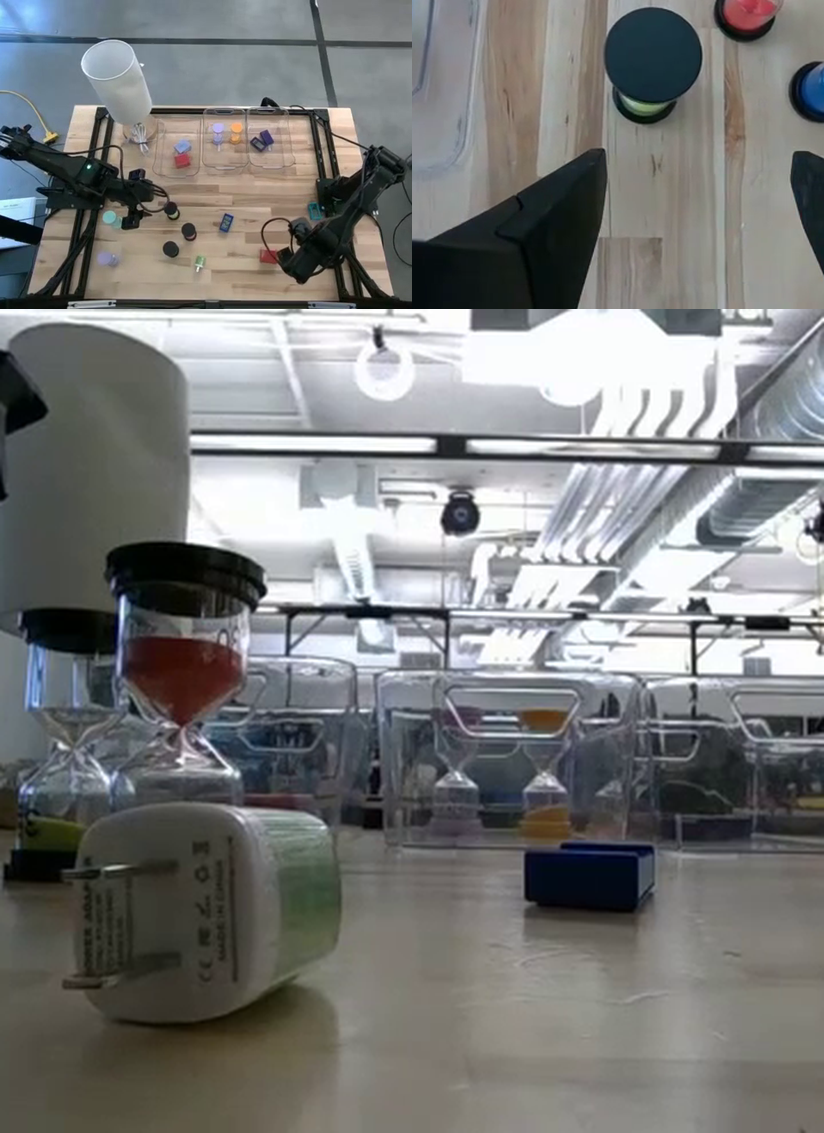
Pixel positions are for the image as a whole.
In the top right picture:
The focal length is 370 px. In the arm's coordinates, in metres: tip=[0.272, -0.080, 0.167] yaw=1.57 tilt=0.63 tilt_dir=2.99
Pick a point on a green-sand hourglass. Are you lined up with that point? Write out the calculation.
Green-sand hourglass: at (653, 63)
Where the gripper would land if it went straight down: (656, 196)
Error right in the picture ≈ -0.011 m
Error up in the picture ≈ 0.056 m
Picture right, in the arm's axes = (cos(yaw), sin(yaw)) = (cos(1.57), sin(1.57)) = (0.001, 1.000)
Picture up, in the arm's axes = (-sin(yaw), cos(yaw)) = (-1.000, 0.001)
Move = error right × picture right + error up × picture up = -0.011 × (0.001, 1.000) + 0.056 × (-1.000, 0.001) = (-0.056, -0.011) m
Goal = tip + move = (0.272, -0.080) + (-0.056, -0.011) = (0.216, -0.091) m
Distance to move = √((-0.056)² + (-0.011)²) = 0.057 m
Lined up (within 0.02 m)? 0.057 ≥ 0.02, so no
